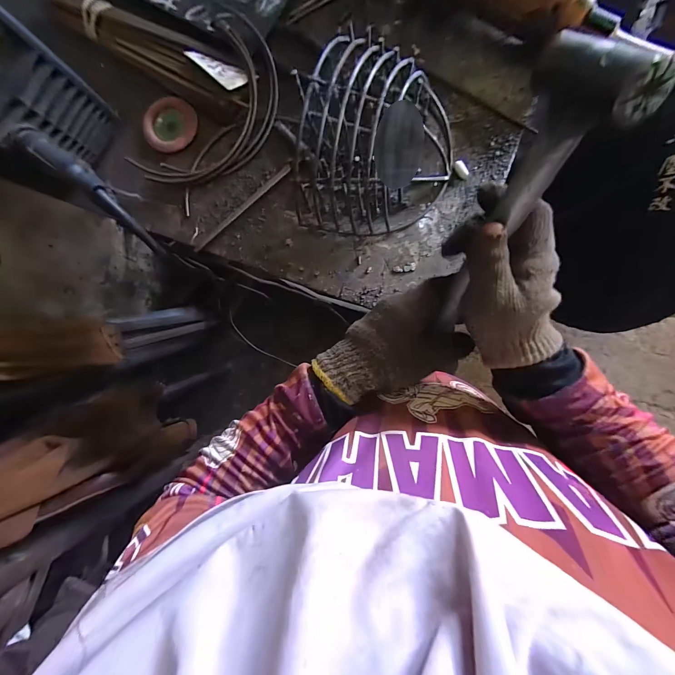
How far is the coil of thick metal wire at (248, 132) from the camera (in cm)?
44.4
